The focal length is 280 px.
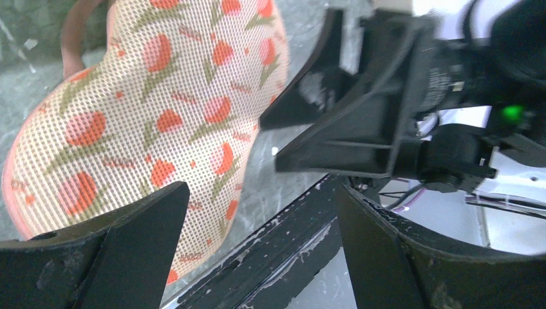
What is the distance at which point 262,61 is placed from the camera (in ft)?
0.91

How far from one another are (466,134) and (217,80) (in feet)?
1.05

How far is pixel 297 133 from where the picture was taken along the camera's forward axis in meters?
0.36

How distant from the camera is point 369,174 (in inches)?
7.70

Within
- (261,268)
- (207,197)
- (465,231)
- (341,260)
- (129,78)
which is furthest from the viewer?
(465,231)

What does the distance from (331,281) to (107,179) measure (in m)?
0.34

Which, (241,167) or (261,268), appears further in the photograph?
(261,268)

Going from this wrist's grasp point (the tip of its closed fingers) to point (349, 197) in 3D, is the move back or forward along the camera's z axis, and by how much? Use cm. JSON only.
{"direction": "back", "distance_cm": 2.5}

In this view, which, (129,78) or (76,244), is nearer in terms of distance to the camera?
(76,244)

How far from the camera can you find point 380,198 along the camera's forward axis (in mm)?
460

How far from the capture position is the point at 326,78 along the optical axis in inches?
9.65

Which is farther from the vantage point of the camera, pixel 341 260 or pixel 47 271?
pixel 341 260

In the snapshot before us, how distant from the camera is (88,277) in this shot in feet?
0.23

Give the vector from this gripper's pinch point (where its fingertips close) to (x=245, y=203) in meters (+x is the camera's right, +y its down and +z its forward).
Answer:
(-0.025, 0.037, 0.175)

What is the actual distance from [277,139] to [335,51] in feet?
0.45

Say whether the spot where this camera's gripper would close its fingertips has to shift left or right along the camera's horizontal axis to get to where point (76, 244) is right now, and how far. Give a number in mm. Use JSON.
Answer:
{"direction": "left", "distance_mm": 42}

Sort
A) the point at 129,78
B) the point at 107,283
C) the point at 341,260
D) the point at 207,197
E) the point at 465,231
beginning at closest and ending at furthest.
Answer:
the point at 107,283 → the point at 129,78 → the point at 207,197 → the point at 341,260 → the point at 465,231

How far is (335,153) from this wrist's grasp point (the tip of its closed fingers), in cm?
7.0

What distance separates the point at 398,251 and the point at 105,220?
91 millimetres

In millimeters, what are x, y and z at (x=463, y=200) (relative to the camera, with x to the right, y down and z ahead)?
(456, 106, 657)

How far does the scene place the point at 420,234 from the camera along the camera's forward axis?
0.268 ft

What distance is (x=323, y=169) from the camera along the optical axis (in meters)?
0.20

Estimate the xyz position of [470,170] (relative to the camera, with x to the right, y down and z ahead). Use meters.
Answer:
(0.244, 0.018, 0.337)

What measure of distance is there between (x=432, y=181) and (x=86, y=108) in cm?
39.9

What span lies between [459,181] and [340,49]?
251 millimetres

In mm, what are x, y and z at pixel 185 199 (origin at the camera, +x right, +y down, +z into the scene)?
(-47, 23, 150)

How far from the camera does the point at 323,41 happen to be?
232mm
